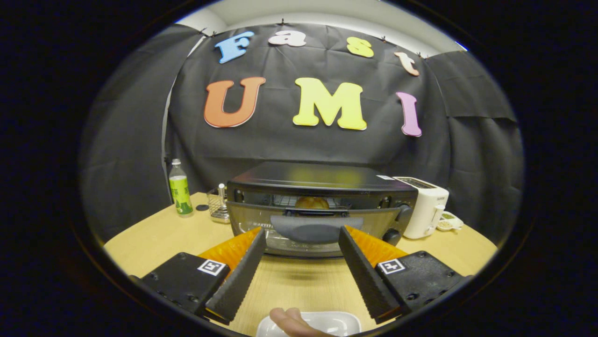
> For this image, determine the depth of pixel 329,64.
a: 1.18 m b: 0.84 m c: 0.60 m
c
> depth check: the green-labelled bottle seen at 179,186 vs pixel 265,68, which is farther
a: the green-labelled bottle seen at 179,186 b: pixel 265,68
b
> What's the depth of pixel 224,80 in this frame?
a: 0.56 m b: 0.30 m
a
> How much distance separates the camera from the white toaster seen at 424,205?
a: 1.10 m b: 0.26 m c: 2.25 m d: 0.54 m
b
> Between the green-labelled bottle seen at 179,186 and the white toaster seen at 424,205, how far is it?
a: 0.32 m b: 0.64 m
b
> Tell which is farther away: pixel 229,88 or pixel 408,234.
a: pixel 408,234 b: pixel 229,88
b
> camera to pixel 375,88 distance pls
a: 0.62 m b: 1.06 m
a
> the depth at pixel 235,171?
a: 0.85 m b: 0.60 m c: 0.43 m
b
